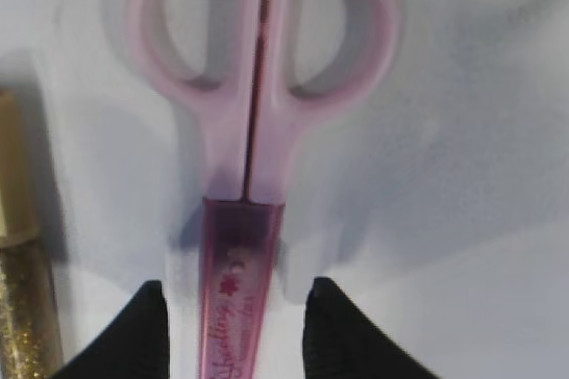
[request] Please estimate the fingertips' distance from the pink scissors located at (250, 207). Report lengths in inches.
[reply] about 0.9 in
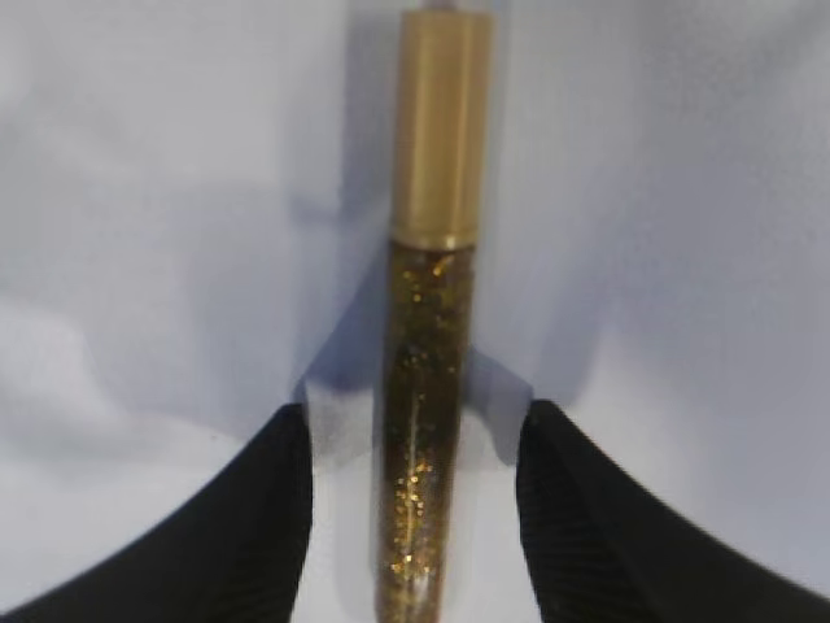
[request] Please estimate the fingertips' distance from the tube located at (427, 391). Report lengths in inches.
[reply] about 0.7 in
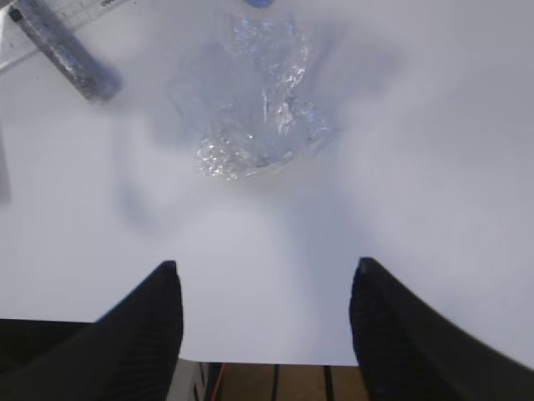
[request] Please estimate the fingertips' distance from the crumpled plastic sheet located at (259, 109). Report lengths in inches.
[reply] about 4.3 in
